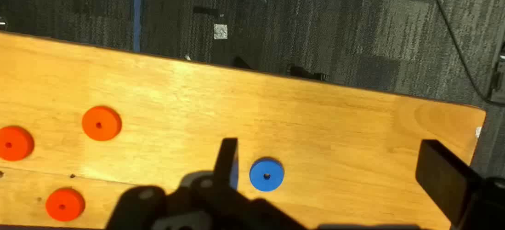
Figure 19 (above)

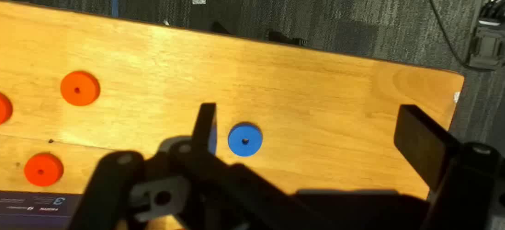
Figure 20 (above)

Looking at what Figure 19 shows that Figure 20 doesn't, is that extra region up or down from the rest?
up
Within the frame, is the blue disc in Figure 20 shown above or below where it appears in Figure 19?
above
